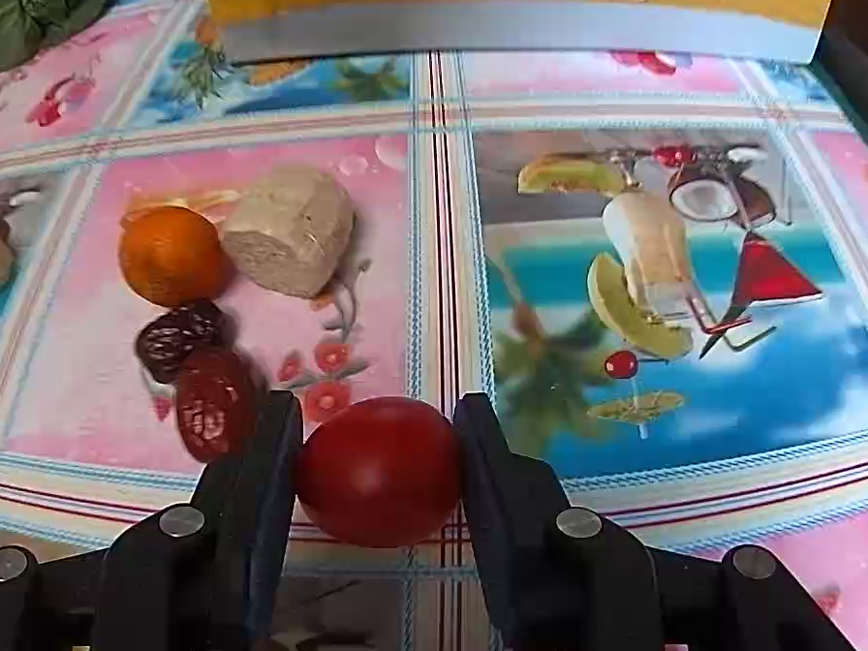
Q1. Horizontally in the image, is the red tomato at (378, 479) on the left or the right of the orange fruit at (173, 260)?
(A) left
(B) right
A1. B

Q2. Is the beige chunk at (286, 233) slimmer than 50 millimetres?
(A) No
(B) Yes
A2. B

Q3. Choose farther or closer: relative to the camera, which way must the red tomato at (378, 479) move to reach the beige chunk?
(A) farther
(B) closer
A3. A

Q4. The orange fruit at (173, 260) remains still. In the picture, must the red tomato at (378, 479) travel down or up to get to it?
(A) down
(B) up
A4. B

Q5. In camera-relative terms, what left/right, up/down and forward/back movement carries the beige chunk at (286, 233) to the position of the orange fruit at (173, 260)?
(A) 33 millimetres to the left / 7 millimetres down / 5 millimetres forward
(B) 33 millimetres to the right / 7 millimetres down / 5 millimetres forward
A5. A

